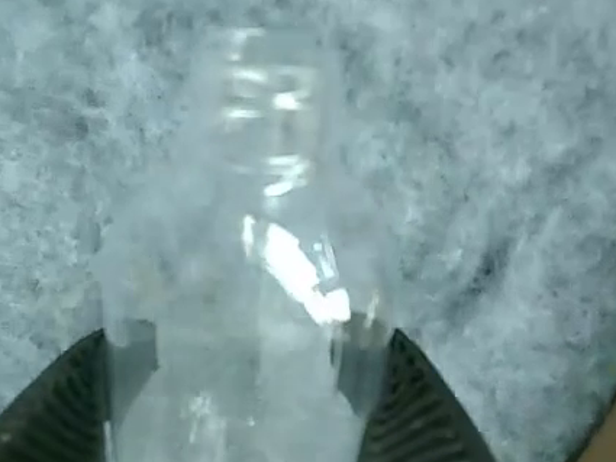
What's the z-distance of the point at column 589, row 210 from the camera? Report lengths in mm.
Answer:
Around 143 millimetres.
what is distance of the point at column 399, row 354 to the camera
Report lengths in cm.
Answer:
Around 11.6 centimetres.
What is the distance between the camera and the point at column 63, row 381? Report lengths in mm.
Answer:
Around 97 millimetres.
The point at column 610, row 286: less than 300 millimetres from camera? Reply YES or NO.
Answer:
YES.
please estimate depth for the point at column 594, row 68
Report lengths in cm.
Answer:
Around 13.5 centimetres.
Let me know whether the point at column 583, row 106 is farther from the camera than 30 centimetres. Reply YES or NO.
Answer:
NO.
